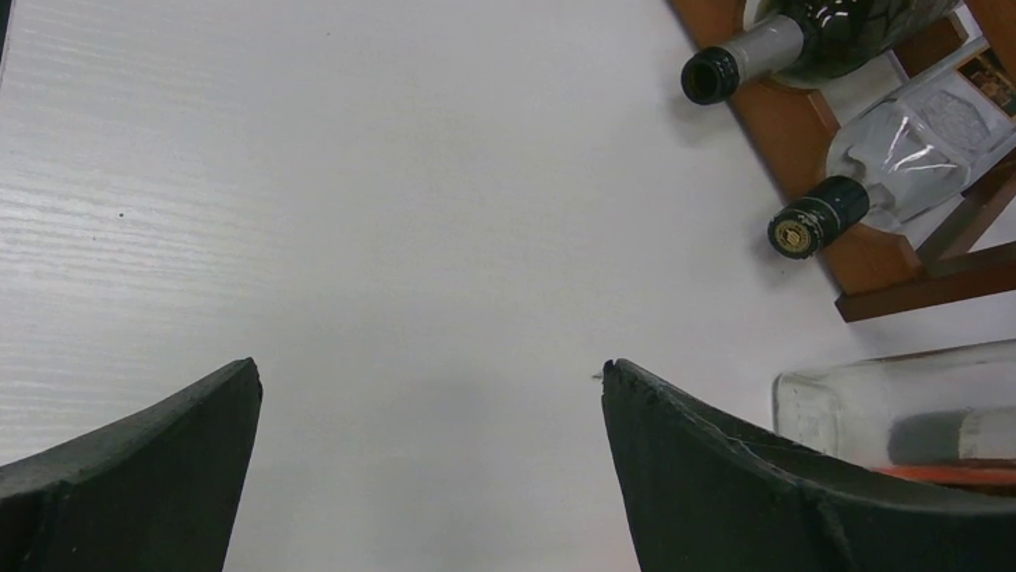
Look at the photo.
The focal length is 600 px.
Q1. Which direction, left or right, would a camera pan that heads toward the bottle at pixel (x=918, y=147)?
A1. right

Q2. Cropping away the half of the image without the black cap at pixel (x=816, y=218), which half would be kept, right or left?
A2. right

